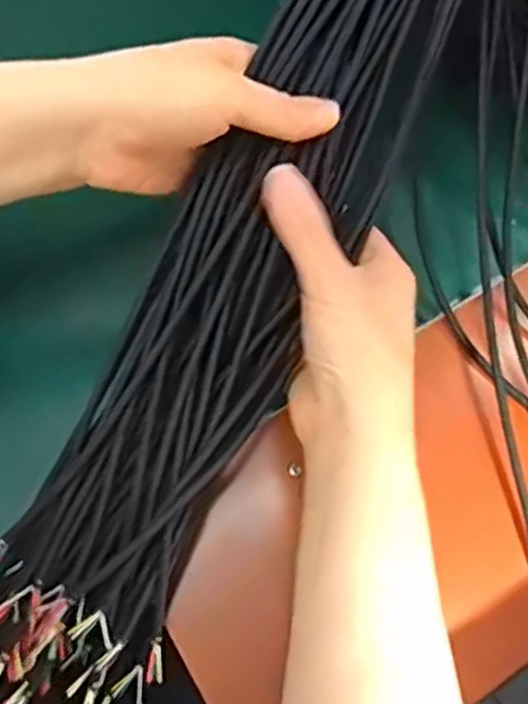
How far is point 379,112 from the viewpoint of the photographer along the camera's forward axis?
349 mm

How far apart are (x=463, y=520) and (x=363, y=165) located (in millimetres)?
208

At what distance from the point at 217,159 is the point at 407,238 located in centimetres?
15.1

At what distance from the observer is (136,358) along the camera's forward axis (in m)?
0.345

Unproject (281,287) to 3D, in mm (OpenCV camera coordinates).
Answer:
(7, -29, 344)

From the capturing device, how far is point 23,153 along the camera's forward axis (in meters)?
0.292

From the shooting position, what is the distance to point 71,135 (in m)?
0.293

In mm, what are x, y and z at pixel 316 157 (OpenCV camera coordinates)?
(22, -85, 339)

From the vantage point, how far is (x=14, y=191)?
0.307 metres

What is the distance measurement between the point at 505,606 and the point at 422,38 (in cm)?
25.7

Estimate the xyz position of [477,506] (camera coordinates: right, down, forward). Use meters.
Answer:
(0.116, 0.083, 0.441)

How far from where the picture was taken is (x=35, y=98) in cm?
28.3

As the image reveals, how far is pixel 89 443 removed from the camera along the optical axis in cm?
34.5

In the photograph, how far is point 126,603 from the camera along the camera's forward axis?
0.344 meters

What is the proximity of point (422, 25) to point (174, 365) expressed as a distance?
187 millimetres

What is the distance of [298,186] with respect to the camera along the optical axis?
32.5 centimetres

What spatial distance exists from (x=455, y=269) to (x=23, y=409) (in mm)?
246

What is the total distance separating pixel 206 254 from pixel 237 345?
0.042m
